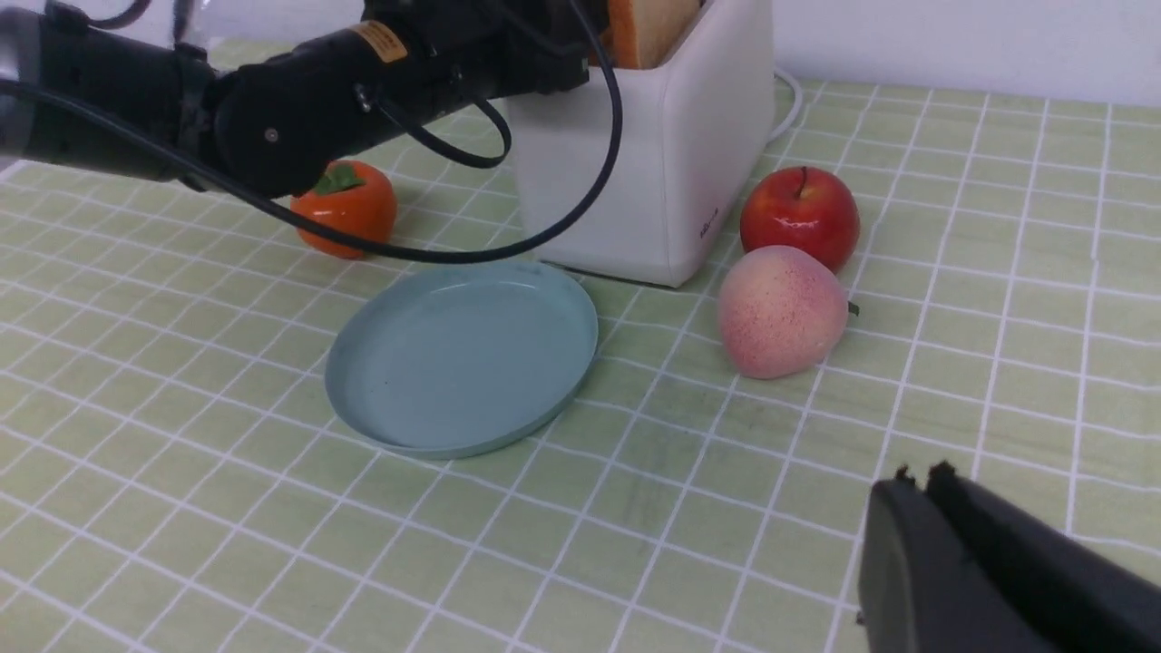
1. If a scanner moves across this frame right to left, which of the peach at x=784, y=307 or the persimmon at x=348, y=202 gets scanned earlier?
the peach
2. Is it untrue that the persimmon at x=348, y=202 is not left of the peach at x=784, y=307?
yes
3. Sweeping upward from the bottom border of the picture, would the peach at x=784, y=307 be reached after the persimmon at x=348, y=202?
no
